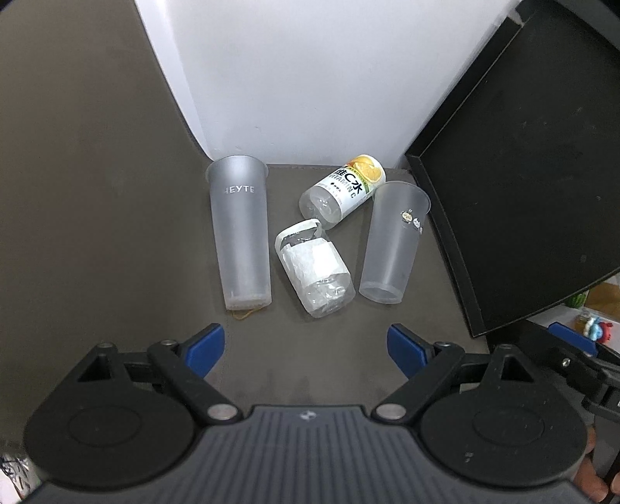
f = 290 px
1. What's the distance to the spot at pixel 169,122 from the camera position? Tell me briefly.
Maybe 27.9 cm.
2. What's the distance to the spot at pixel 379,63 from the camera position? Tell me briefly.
Maybe 31.4 cm.
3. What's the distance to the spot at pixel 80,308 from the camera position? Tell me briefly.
Maybe 14.0 cm.
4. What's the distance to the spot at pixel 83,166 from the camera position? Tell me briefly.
Maybe 14.6 cm.
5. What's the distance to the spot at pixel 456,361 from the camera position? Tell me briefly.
Maybe 8.3 cm.
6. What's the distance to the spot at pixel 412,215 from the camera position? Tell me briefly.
Maybe 34.3 cm.
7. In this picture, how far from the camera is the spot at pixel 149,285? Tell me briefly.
Around 23.1 cm.
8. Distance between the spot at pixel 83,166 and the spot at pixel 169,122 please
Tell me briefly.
About 16.6 cm apart.
